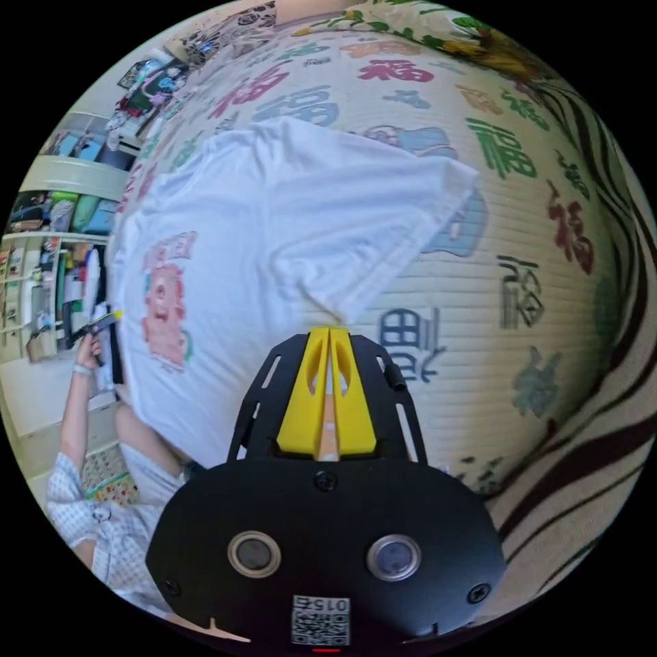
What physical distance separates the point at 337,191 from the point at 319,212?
0.03 meters

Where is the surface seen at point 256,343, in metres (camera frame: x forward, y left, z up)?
(0.220, 0.084, -0.014)

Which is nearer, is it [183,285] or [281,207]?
[281,207]

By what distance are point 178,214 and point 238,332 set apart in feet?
0.87

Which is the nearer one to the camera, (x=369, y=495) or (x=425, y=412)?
(x=369, y=495)

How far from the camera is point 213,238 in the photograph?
22.4 centimetres

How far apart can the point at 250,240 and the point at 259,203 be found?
0.05 m

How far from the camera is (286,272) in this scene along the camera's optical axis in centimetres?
19.7

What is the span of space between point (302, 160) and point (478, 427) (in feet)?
1.22

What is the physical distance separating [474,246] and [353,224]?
124 mm

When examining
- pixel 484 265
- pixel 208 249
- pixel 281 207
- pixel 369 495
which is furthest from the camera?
pixel 208 249

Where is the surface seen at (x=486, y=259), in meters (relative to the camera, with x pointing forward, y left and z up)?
(0.144, -0.158, 0.072)

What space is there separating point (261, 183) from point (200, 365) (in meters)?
0.28

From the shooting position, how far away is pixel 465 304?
0.510ft

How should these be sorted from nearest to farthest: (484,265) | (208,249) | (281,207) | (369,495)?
1. (369,495)
2. (484,265)
3. (281,207)
4. (208,249)

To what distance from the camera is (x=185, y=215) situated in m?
0.24

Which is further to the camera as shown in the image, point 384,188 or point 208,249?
point 208,249

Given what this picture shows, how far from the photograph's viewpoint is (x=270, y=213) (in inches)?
7.68

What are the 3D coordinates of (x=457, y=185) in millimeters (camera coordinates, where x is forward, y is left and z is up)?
(139, -137, 153)

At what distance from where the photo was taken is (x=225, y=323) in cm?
23.2

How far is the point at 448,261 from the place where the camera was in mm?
154

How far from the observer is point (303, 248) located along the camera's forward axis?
18.9 centimetres

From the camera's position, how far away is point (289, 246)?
0.633ft
